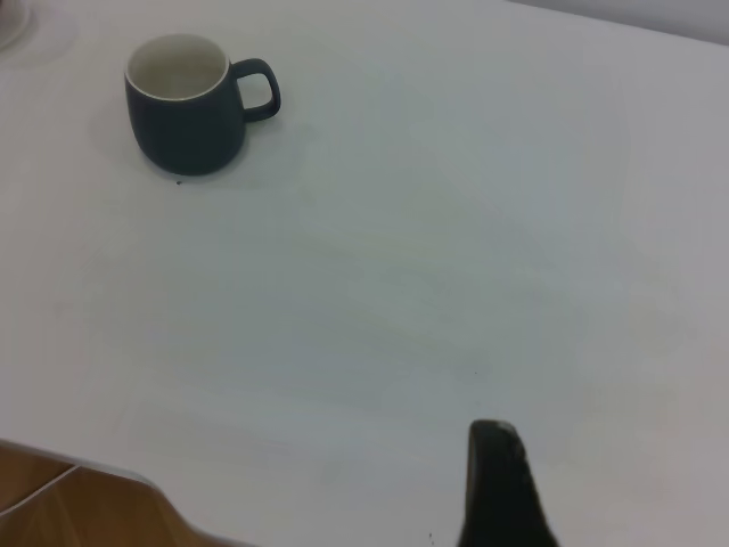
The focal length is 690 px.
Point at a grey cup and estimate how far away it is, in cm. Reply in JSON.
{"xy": [185, 115], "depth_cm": 53.3}
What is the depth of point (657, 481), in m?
0.47
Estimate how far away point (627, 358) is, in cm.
52.1
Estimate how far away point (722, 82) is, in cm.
67.9
